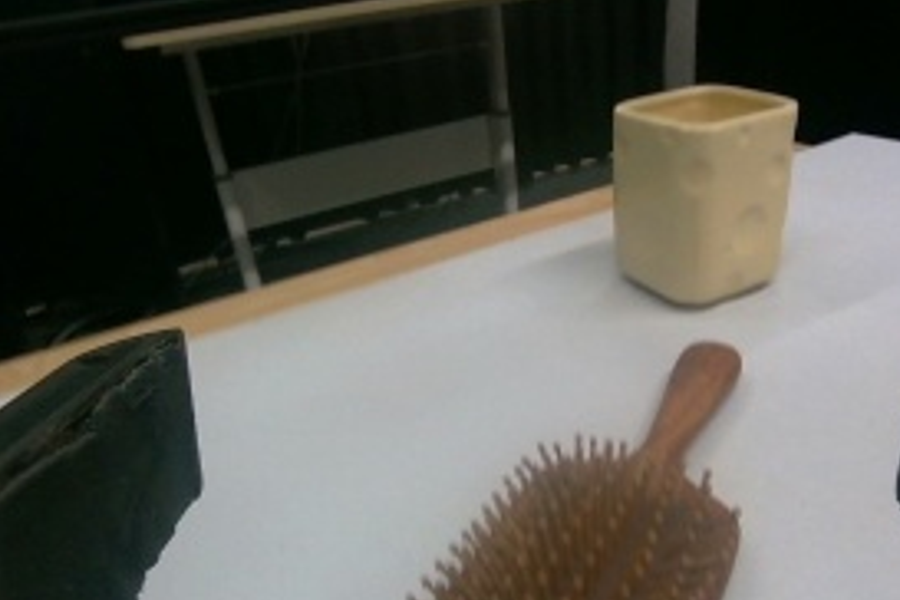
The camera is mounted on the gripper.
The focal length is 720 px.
What's the cup's width?
Just about 9.8 cm.

Which of these two is further from the camera: the hairbrush, the cup?
The cup is further away.

How far is it from the cup at (703,192) over to the hairbrush at (585,575)?
Somewhere around 24.3 cm.

